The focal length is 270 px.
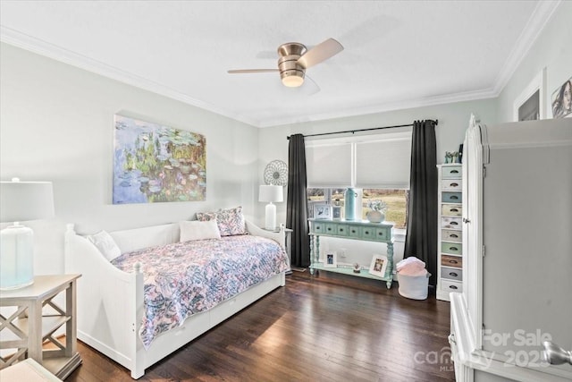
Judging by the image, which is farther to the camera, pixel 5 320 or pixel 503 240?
pixel 5 320

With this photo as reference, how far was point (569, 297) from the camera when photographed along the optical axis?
1021 mm

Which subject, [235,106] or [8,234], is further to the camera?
[235,106]

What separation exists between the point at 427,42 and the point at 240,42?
158 cm

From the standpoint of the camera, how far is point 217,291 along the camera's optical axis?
8.36 ft

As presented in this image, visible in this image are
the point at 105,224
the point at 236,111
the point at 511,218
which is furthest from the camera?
the point at 236,111

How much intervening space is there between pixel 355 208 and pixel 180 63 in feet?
10.0

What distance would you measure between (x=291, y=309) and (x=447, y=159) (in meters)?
2.66

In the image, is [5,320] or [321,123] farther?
[321,123]

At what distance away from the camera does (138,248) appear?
117 inches

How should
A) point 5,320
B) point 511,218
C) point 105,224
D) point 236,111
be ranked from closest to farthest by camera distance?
1. point 511,218
2. point 5,320
3. point 105,224
4. point 236,111

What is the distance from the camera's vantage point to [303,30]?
207 cm

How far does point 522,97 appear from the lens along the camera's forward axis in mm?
2400

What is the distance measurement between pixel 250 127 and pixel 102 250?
3.21 meters

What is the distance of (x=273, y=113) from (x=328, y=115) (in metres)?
0.92

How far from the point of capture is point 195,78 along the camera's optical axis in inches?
119

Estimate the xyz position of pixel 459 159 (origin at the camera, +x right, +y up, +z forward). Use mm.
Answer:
(2125, 382, 3271)

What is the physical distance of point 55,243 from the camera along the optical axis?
94.2 inches

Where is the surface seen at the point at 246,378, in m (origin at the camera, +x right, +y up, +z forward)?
(-0.28, -1.34, 1.91)

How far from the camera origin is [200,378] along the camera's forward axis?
191cm

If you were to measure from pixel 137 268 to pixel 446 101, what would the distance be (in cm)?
402

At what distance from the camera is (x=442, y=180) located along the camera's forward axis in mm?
3305

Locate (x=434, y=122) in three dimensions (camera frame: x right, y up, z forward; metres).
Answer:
(2.02, 0.93, 3.63)
